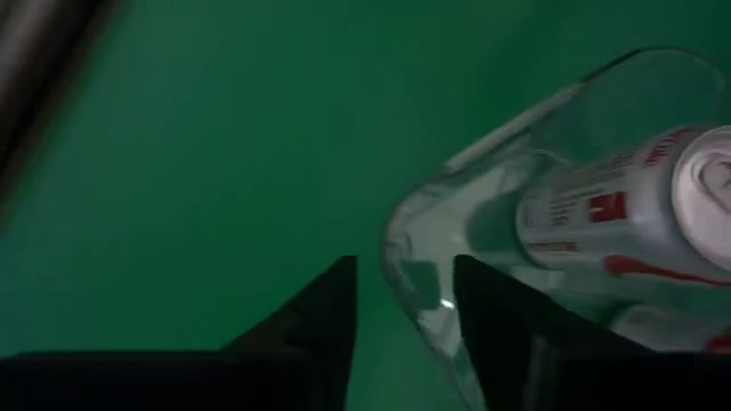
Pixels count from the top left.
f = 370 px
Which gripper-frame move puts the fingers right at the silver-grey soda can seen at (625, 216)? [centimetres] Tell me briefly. Go 9.0 centimetres right, 0.4 centimetres up and 3.7 centimetres forward.
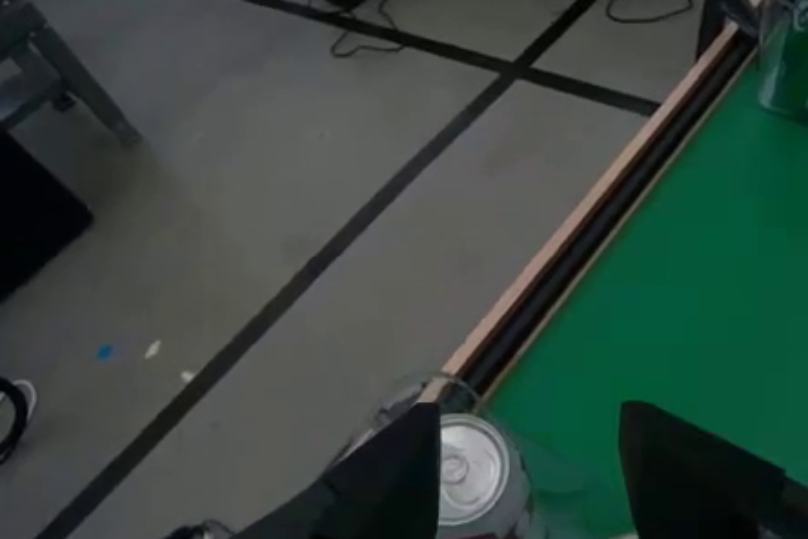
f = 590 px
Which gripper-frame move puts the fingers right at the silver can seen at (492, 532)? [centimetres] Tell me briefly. Go 0.0 centimetres left, 12.4 centimetres down and 12.5 centimetres forward.
